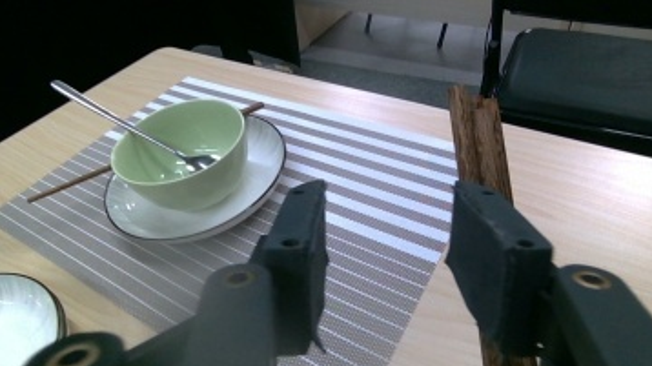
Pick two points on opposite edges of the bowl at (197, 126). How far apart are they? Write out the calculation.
True size ≈ 12.3 cm
Opposite edges: (112, 153), (246, 153)
Size in the image = 246 - 112 = 134 px
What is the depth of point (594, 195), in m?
0.355
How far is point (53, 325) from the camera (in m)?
0.292
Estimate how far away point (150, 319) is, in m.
0.317
